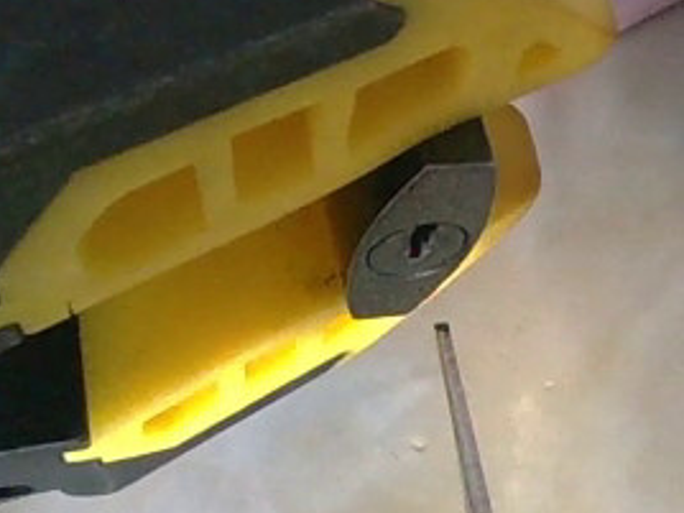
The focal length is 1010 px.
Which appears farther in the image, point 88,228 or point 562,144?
point 562,144

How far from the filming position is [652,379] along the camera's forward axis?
127 millimetres

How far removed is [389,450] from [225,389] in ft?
0.132

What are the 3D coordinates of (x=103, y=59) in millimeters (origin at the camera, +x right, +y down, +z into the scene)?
(-15, -12, 67)

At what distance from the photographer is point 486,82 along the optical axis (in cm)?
8.9

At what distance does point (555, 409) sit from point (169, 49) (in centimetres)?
8.6

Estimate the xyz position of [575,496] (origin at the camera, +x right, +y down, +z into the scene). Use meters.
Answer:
(0.030, 0.031, 0.128)

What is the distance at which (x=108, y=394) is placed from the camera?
10.9 cm

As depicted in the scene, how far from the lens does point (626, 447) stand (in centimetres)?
12.6

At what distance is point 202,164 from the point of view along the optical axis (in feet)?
0.250

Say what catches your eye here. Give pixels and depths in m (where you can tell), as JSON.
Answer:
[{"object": "padlock", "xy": [427, 251], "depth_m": 0.108}, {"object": "key", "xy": [470, 453]}]

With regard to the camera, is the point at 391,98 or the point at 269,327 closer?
the point at 391,98

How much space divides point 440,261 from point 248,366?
2.5cm

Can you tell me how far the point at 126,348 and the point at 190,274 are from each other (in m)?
0.010

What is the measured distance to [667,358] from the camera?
5.00 inches

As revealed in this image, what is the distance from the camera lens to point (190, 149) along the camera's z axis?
0.240 feet

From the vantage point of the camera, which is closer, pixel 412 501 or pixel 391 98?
pixel 391 98

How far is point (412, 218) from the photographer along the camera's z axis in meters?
0.101
